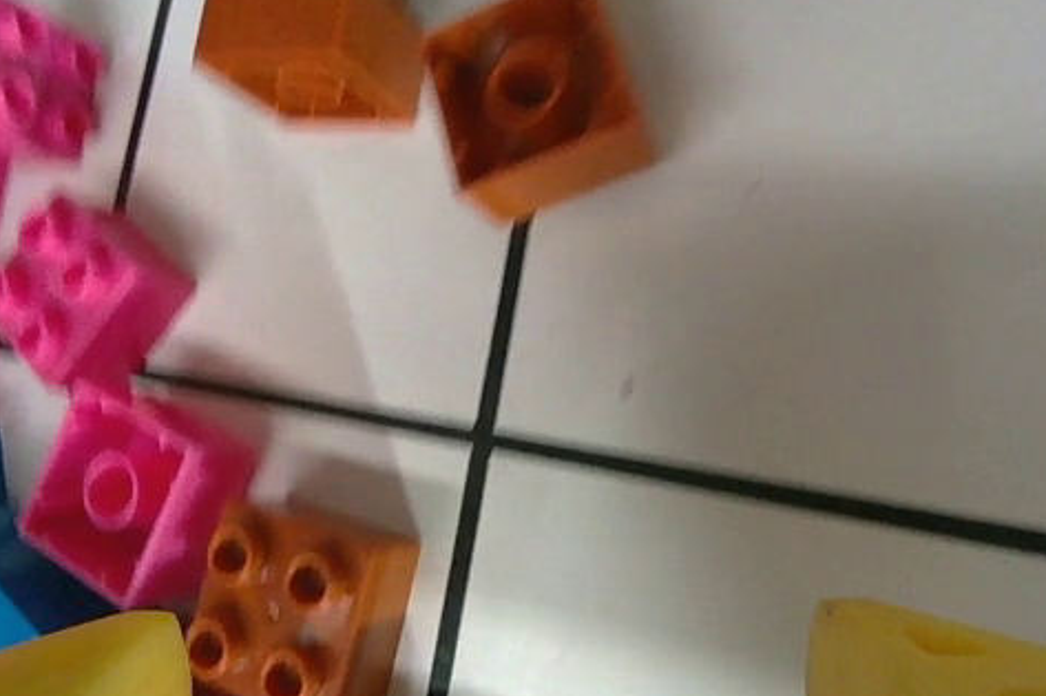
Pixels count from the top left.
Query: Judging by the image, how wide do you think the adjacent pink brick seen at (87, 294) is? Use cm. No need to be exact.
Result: 3
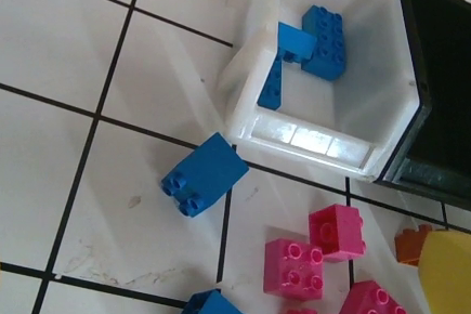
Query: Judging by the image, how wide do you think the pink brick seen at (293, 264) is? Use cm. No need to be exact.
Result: 4
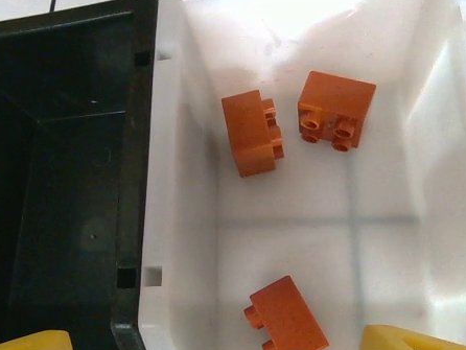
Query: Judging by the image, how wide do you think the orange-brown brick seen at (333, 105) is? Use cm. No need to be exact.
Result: 3
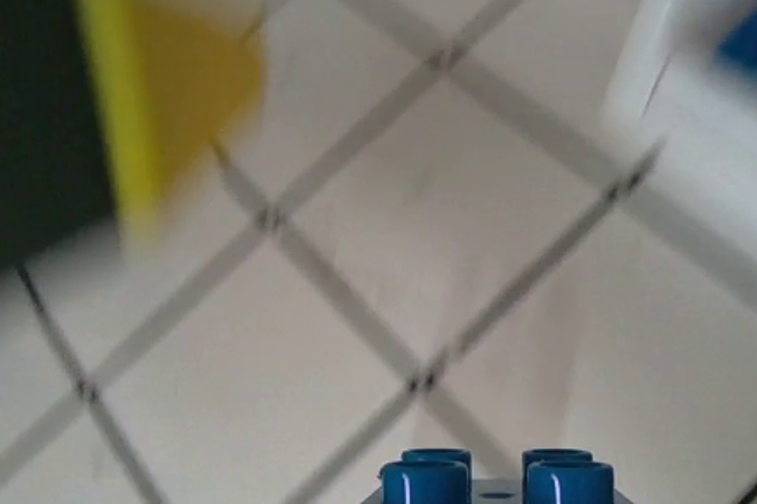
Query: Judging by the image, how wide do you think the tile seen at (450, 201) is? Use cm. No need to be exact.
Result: 9
